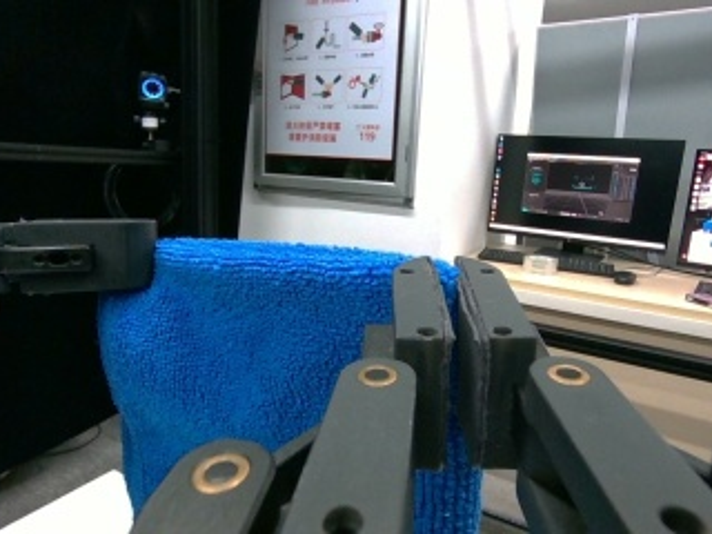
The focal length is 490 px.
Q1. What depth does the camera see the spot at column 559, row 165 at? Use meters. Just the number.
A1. 1.61

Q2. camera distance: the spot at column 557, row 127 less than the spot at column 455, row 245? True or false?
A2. False

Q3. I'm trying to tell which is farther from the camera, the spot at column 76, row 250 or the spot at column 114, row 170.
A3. spot at column 114, row 170

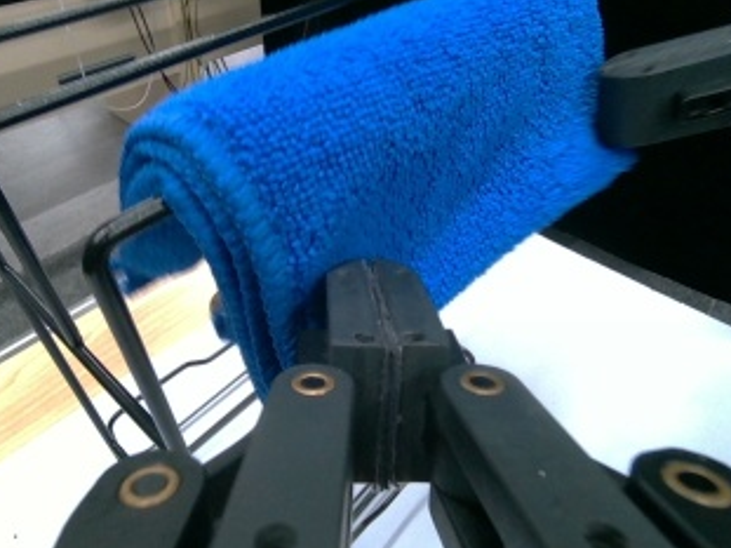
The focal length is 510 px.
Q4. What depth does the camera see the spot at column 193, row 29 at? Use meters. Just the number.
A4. 1.36

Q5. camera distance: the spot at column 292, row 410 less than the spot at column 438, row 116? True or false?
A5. True

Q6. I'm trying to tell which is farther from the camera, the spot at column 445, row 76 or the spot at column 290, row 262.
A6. spot at column 445, row 76

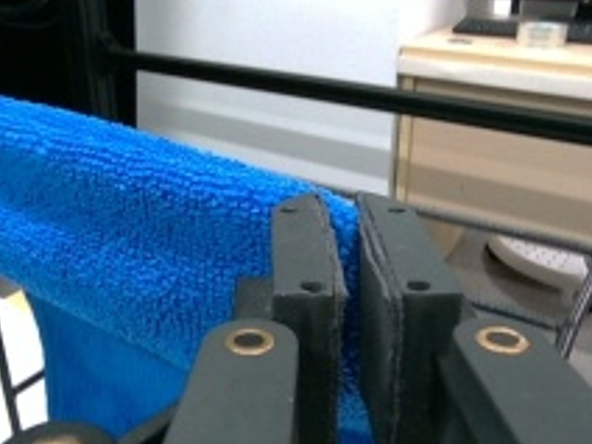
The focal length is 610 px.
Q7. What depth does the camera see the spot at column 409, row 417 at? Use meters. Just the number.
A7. 0.08

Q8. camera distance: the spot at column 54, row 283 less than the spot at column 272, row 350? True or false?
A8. False

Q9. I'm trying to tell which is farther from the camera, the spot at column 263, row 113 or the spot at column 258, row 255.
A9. spot at column 263, row 113

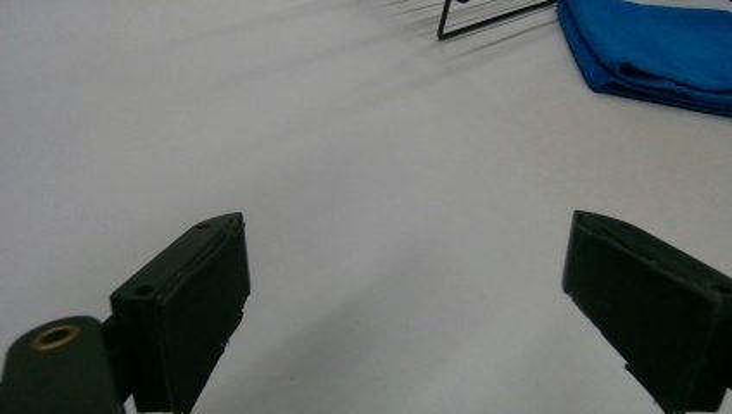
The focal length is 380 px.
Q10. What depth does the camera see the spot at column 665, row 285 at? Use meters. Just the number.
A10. 0.06

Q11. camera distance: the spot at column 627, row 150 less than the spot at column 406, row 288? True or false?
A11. False

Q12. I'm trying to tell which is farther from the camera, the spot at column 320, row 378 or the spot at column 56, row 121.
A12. spot at column 56, row 121

